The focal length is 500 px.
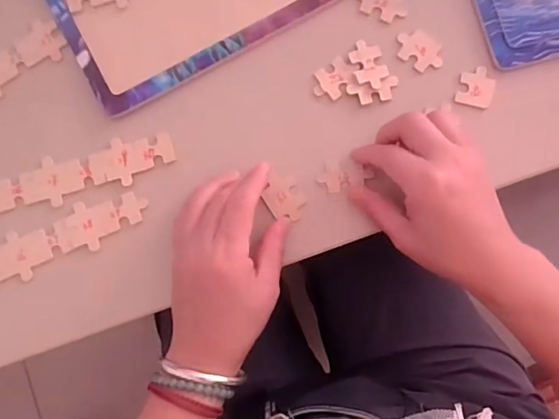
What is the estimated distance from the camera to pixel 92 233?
38.0 cm

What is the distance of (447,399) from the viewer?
1.247ft

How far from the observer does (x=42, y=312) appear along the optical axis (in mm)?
381

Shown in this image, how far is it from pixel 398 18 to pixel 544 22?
108 millimetres

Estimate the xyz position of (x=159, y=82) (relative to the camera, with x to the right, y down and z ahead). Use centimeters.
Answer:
(-9.0, -9.6, 38.8)

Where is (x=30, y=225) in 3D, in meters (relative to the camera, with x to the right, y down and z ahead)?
(-0.187, 0.013, 0.383)

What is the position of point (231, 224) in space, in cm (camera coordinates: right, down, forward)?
(-3.0, 1.0, 32.5)

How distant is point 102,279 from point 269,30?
0.228 meters

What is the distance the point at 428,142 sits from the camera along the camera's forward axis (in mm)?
322

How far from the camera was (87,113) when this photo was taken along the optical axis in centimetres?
39.2

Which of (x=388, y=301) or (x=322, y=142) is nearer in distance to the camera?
(x=322, y=142)

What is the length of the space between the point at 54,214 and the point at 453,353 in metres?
0.331

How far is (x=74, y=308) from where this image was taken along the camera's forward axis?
38.1 centimetres

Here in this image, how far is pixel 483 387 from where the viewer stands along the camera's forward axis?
38.3 centimetres

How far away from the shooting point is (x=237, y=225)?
1.064 feet

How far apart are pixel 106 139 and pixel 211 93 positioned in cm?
8.8

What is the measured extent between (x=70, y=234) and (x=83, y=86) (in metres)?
0.114

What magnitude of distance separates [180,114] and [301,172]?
10.3cm

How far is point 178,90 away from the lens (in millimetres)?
389
